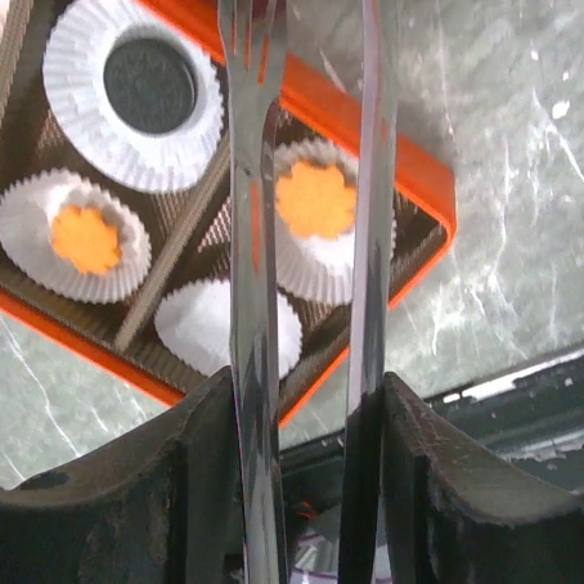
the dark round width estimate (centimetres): 5
